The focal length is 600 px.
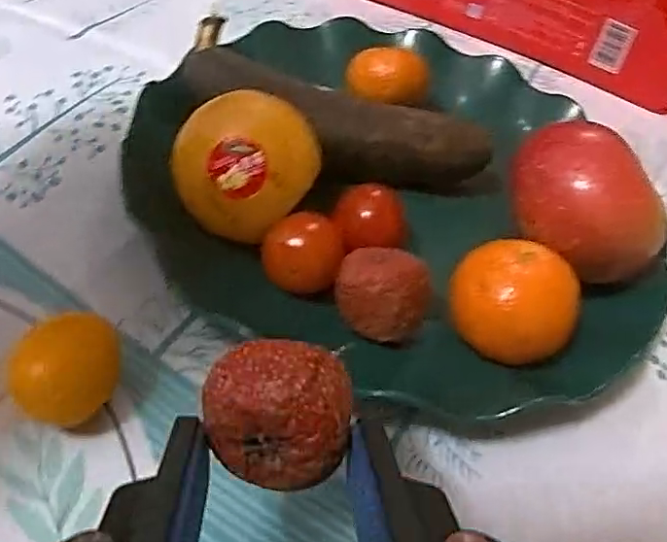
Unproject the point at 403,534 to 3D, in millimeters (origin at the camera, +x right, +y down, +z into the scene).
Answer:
(10, 37, 78)

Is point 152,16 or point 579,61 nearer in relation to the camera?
point 152,16

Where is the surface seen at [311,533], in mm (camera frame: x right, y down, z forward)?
(-5, 76, 160)

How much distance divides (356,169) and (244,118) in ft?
0.192

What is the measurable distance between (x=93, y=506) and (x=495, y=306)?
13.8cm

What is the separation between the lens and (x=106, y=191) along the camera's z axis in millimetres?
236

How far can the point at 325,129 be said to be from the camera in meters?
0.232

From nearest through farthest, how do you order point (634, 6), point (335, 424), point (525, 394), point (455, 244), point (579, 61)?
point (335, 424) < point (525, 394) < point (455, 244) < point (634, 6) < point (579, 61)

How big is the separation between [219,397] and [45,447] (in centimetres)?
8.6

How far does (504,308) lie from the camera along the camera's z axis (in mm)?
187

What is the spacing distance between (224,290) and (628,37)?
0.337 metres

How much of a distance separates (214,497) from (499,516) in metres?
0.089

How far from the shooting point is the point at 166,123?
0.241 meters

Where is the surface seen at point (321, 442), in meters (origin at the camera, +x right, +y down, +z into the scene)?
(-0.002, 0.033, 0.112)

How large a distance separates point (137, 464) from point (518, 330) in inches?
4.95

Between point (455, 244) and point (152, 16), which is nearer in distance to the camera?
point (455, 244)

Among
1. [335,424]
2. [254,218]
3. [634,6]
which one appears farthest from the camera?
[634,6]

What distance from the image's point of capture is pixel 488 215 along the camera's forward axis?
0.258 meters

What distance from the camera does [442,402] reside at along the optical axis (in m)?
0.170

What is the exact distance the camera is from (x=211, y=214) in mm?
200

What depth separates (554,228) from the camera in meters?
0.206

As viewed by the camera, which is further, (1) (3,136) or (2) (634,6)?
(2) (634,6)

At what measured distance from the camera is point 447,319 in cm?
21.4
